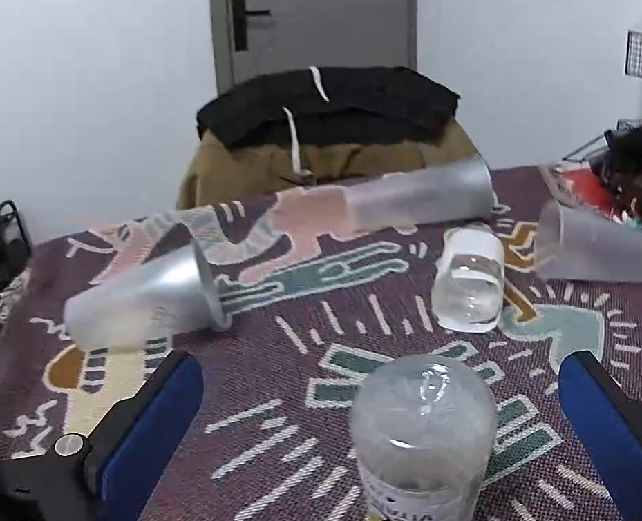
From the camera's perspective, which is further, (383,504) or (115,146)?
(115,146)

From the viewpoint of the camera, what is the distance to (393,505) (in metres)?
0.161

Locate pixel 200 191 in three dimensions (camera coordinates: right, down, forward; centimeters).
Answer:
(-21.1, -11.6, 71.3)

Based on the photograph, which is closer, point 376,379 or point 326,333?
point 376,379

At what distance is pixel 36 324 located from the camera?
1.291ft

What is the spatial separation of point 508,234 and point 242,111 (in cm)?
49.2

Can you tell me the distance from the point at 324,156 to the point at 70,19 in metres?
1.339

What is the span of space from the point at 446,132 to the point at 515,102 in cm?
67.2

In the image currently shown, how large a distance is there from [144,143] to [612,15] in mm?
1688

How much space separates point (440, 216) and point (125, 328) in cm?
39.3

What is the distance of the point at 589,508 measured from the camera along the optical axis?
0.201m

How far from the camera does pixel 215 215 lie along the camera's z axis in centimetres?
53.8

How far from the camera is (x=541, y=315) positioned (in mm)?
369

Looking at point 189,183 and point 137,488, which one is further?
point 189,183

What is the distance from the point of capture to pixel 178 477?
263 millimetres

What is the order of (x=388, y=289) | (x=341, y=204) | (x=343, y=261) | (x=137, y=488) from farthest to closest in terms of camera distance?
(x=341, y=204)
(x=343, y=261)
(x=388, y=289)
(x=137, y=488)

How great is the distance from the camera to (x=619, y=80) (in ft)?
2.509

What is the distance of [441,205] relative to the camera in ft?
1.705

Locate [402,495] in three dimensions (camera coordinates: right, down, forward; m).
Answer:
(0.030, 0.096, 0.152)

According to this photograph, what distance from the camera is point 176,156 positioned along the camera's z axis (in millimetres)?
1679

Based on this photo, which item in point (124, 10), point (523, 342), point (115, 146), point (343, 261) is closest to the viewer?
point (523, 342)

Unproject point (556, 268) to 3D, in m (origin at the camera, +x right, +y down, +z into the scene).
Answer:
(0.241, 0.012, 0.390)

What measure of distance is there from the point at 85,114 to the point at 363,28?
1.214m
